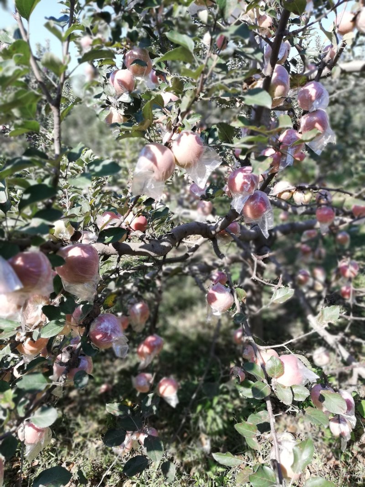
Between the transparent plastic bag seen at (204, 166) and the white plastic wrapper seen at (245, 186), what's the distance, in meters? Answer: Approximately 0.118 meters.
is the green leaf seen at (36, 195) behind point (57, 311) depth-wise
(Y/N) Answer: N.
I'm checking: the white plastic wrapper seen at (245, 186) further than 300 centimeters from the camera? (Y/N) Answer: N.
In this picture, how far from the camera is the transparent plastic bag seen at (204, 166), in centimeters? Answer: Approximately 115.4 centimeters.
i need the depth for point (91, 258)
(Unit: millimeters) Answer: Approximately 1069 millimeters.
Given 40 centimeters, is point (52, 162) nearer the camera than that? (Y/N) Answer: N.
